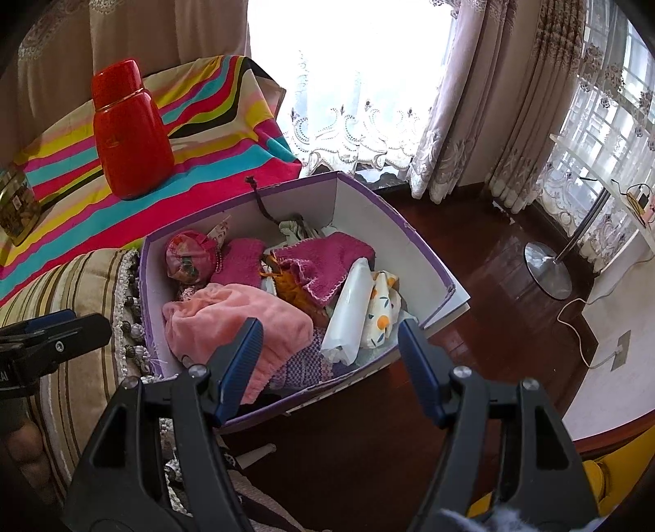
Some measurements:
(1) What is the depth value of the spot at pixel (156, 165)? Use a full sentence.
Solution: Relative to the camera, the spot at pixel (156, 165) sits at a depth of 32.0 centimetres.
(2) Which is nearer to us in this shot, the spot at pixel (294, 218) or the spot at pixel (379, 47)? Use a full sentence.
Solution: In the depth comparison of the spot at pixel (294, 218) and the spot at pixel (379, 47), the closer one is the spot at pixel (294, 218).
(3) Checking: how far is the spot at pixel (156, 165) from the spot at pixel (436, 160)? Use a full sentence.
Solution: distance from the spot at pixel (156, 165) to the spot at pixel (436, 160) is roughly 108.5 centimetres
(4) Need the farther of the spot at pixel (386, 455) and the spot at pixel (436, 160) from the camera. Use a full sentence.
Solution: Comparing how far the spot at pixel (386, 455) and the spot at pixel (436, 160) are from the camera, the farther is the spot at pixel (436, 160).
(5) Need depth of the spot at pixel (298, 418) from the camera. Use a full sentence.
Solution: The estimated depth of the spot at pixel (298, 418) from the camera is 68.1 centimetres.
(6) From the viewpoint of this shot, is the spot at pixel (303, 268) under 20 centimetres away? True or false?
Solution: False
